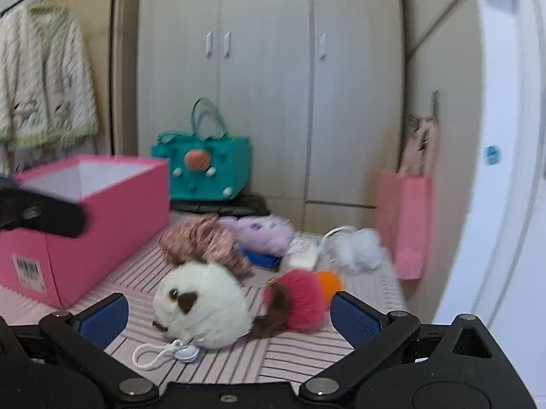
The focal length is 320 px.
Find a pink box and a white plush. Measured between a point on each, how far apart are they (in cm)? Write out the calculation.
Pink box: at (122, 193), depth ≈ 38.7 cm
White plush: at (218, 317), depth ≈ 24.9 cm
Offset across the image ≈ 17.2 cm
Depth offset = 38.7 − 24.9 = 13.8 cm
Distance = √(offset across the image² + depth offset²) = √(17.2² + 13.8²) = 22.1 cm
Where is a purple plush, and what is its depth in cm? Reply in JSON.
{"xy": [270, 235], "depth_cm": 39.7}
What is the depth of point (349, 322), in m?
0.108
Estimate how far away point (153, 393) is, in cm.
5.5
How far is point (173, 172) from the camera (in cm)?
107.5
